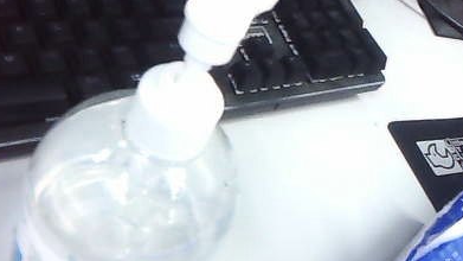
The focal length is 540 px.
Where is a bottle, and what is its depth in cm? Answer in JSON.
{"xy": [129, 205], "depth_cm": 19.6}
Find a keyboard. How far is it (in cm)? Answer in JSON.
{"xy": [26, 31], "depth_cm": 28.4}
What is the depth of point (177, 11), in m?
0.342
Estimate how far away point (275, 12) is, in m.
0.398
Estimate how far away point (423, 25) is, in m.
0.568
